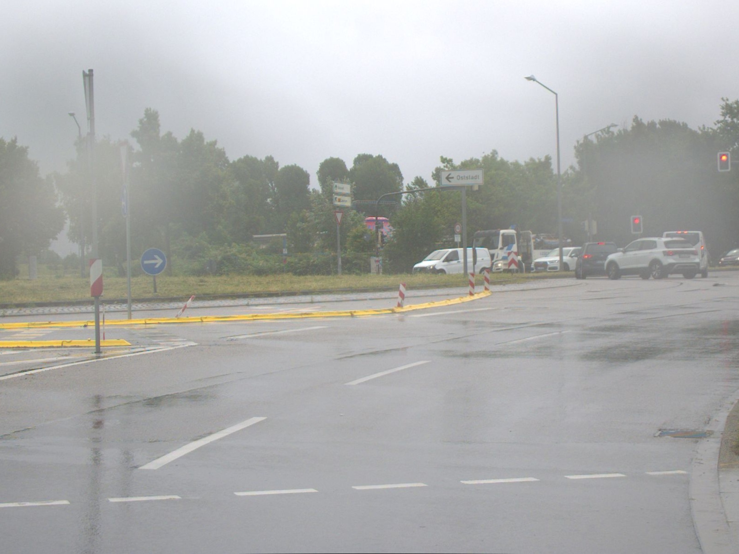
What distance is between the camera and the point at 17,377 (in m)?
17.2

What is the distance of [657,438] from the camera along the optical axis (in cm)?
1234

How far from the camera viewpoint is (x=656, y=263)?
59.4m

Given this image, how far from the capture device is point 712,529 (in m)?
8.56

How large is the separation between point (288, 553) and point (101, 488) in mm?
13519

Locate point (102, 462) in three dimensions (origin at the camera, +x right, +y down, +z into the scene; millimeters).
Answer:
(-3522, 2430, 20854)

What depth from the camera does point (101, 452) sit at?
68.5 feet

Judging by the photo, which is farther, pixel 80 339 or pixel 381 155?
pixel 381 155

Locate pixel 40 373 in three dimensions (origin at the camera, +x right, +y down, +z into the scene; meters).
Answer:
(-3.71, 1.08, 17.86)

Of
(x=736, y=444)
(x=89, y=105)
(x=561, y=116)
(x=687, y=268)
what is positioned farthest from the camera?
(x=687, y=268)

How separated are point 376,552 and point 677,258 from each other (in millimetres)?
51754

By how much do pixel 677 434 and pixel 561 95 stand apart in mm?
33238

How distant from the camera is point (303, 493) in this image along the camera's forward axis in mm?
9551

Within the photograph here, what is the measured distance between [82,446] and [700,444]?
35.6ft

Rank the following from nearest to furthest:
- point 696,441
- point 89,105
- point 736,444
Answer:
1. point 736,444
2. point 696,441
3. point 89,105

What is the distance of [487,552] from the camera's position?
302 inches

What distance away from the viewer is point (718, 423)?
1307 centimetres

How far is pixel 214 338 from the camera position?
23.3m

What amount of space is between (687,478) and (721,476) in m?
0.29

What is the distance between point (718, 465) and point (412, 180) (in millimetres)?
35077

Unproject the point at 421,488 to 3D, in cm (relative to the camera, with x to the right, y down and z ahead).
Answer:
(32, 128, 963)

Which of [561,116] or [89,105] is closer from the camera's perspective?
[89,105]

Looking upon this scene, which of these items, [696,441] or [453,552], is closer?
[453,552]
